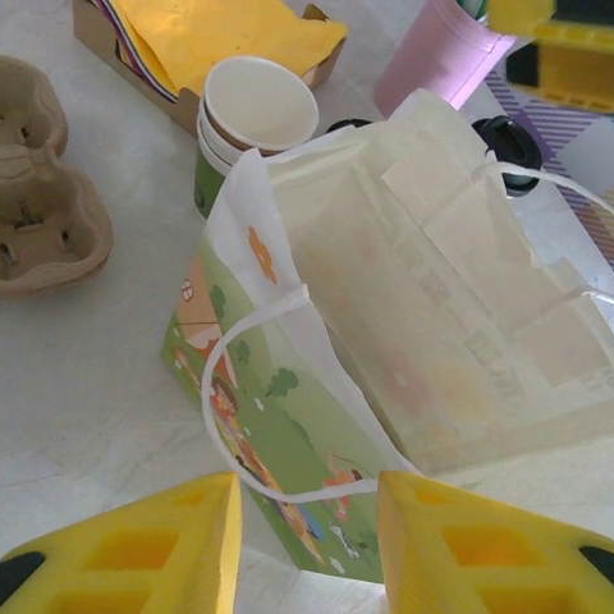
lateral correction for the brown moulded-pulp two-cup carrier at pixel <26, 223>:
left
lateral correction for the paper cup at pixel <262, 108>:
left
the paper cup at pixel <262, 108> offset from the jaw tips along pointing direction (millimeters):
331
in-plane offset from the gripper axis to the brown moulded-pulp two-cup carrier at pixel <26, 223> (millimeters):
left 228, down 44
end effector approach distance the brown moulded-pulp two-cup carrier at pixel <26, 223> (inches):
13.0
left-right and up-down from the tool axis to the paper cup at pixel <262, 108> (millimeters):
left 31, up 43
